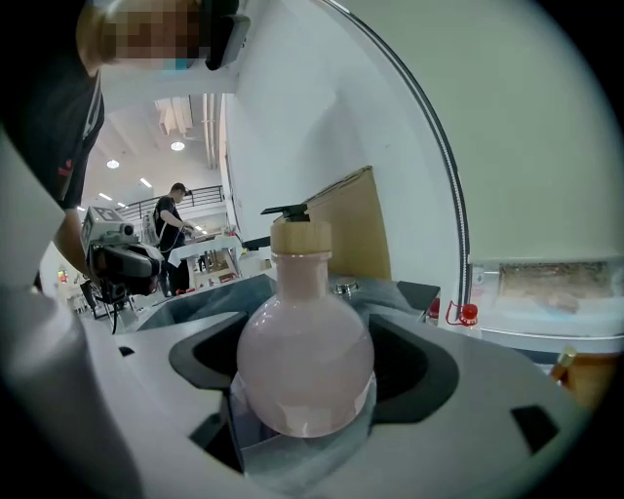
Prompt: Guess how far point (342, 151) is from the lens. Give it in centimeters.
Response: approximately 30.0 centimeters

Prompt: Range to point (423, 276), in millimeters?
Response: approximately 204 millimeters

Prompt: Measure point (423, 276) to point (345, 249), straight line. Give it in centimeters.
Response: approximately 17.0 centimeters

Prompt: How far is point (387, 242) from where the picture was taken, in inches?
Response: approximately 9.9 inches

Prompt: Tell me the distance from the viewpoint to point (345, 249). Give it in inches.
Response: approximately 13.1 inches

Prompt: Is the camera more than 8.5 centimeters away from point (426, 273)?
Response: yes

